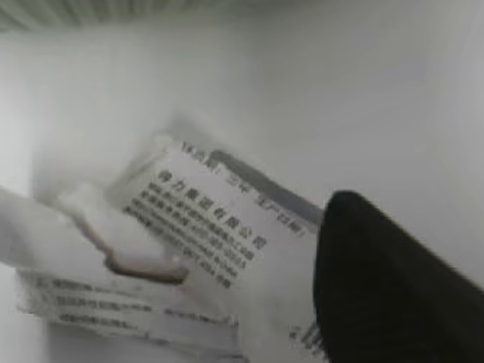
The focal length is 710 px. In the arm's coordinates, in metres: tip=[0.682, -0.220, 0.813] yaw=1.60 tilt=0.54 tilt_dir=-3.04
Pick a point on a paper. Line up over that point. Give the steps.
Paper: pixel (176, 253)
Spot straight below the gripper: (148, 236)
Error right in the image ≈ 0.007 m
Error up in the image ≈ -0.004 m
Image right, in the arm's axes = (cos(yaw), sin(yaw)) = (cos(1.60), sin(1.60)) = (-0.029, 1.000)
Image up, in the arm's axes = (-sin(yaw), cos(yaw)) = (-1.000, -0.029)
Move = error right × image right + error up × image up = 0.007 × (-0.029, 1.000) + (-0.004) × (-1.000, -0.029) = (0.004, 0.007) m
Goal = tip + move = (0.682, -0.220) + (0.004, 0.007) = (0.686, -0.213) m
Distance to move = √(0.004² + 0.007²) = 0.008 m
Lined up already (within 0.02 m)? 0.008 < 0.02, so yes
